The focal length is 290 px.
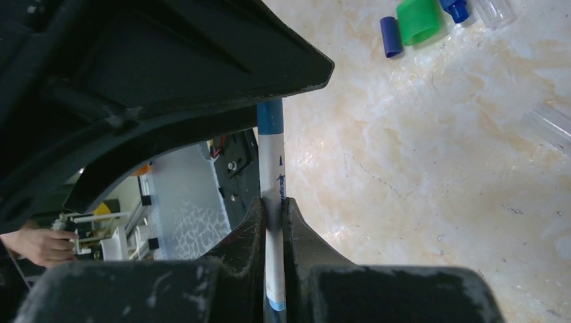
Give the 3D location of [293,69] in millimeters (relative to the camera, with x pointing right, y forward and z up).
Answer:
(3, 110, 36)

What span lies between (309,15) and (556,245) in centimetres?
28.4

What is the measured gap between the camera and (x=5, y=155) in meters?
0.07

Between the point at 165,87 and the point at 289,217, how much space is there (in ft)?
0.21

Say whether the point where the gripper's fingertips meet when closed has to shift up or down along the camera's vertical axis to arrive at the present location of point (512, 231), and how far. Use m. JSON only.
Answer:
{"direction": "down", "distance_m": 0.022}

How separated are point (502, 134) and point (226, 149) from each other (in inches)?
13.74

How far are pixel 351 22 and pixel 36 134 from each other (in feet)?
0.86

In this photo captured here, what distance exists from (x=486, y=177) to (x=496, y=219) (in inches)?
1.11

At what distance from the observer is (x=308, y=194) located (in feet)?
1.07

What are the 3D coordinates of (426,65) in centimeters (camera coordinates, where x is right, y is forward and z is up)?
(10.7, 21.9, 7.4)

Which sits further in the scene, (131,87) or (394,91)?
(394,91)

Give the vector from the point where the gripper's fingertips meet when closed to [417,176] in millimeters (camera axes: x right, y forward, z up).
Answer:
(108, 80, 10)

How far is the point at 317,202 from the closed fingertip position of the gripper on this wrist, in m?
0.17

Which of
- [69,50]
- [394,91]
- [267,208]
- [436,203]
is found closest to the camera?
[69,50]

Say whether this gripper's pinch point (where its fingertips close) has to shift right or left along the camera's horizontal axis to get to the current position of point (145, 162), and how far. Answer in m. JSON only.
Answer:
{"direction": "left", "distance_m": 0.070}

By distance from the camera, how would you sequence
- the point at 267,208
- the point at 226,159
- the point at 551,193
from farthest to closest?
the point at 226,159 > the point at 551,193 > the point at 267,208

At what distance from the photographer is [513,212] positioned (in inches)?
7.16

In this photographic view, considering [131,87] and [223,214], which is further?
[223,214]

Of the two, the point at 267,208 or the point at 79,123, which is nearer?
the point at 79,123

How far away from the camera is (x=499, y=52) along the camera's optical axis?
18.3cm

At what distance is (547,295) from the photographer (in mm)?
171

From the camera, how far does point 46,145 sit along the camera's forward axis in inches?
3.01

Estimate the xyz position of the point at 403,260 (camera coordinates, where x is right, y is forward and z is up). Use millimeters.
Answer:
(98, 241, -80)

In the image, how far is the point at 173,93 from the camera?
9.2 centimetres

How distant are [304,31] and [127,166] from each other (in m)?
0.25

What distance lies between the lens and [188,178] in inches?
22.65

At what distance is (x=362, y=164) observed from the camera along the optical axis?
0.880 feet
